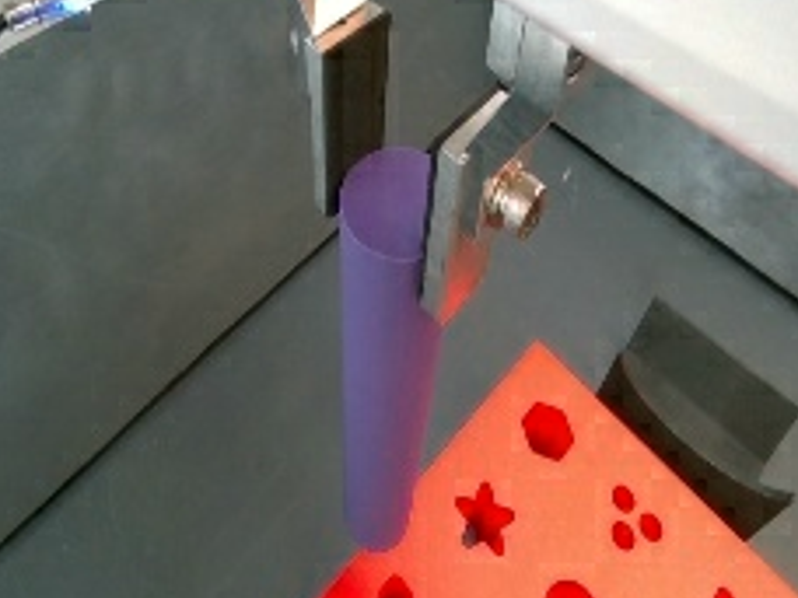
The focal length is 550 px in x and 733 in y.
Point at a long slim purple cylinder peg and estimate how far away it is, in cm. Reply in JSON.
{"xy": [379, 347], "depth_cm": 17.3}
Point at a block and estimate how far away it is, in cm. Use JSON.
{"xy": [607, 592], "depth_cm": 32.3}
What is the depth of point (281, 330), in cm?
46.2
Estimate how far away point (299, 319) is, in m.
0.468
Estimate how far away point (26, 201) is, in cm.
36.5
